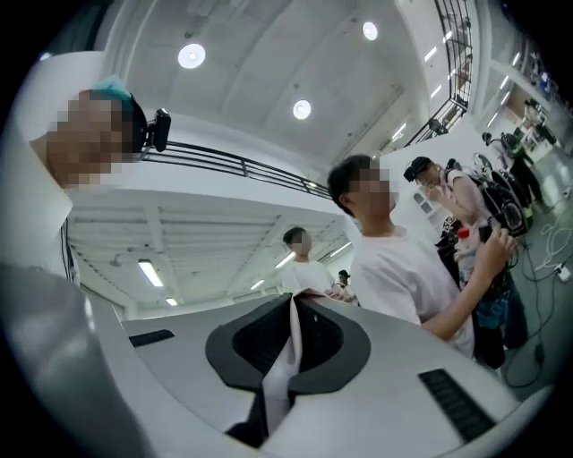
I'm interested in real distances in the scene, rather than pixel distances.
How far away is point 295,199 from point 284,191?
0.695ft

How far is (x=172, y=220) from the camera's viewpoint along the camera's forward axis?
1.534 m

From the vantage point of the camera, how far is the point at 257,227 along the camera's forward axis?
8.171 ft

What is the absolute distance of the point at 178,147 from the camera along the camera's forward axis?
5.211ft

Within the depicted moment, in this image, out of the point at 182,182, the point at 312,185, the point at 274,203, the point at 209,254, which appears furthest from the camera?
the point at 312,185

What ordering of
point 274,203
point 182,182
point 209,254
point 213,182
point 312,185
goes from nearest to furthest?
1. point 182,182
2. point 213,182
3. point 274,203
4. point 209,254
5. point 312,185

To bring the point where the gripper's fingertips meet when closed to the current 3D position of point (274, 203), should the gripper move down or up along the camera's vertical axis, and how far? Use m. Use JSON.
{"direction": "up", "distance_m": 0.381}

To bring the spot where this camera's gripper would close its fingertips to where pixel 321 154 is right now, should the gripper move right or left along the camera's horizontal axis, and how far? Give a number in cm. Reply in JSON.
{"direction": "right", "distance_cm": 128.4}

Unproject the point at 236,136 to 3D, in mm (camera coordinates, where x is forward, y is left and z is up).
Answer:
(2988, 1461, 2406)

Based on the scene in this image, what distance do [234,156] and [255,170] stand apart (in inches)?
20.21

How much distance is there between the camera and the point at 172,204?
1.091 m

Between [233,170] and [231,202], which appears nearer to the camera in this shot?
[231,202]

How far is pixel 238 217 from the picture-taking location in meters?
2.084

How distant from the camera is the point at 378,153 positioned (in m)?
6.280

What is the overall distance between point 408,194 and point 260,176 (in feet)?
10.962

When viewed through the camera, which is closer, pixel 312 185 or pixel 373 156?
pixel 312 185

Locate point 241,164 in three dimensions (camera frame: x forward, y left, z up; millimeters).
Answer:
(2171, 908, 1135)

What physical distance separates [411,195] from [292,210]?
2.848m

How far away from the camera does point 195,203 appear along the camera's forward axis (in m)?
1.222

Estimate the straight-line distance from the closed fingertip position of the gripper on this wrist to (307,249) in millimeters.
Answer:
1029

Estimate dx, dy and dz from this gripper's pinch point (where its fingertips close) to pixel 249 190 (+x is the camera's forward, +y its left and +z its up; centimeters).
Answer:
(151.8, 53.9, 52.4)

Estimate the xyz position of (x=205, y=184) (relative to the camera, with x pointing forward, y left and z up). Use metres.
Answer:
(1.272, 0.939, 0.471)

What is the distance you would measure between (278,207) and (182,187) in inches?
46.62

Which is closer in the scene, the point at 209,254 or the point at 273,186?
the point at 273,186

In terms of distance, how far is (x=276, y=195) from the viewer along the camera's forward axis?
189.2 centimetres

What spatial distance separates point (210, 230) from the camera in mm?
2025

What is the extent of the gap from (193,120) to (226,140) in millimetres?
977
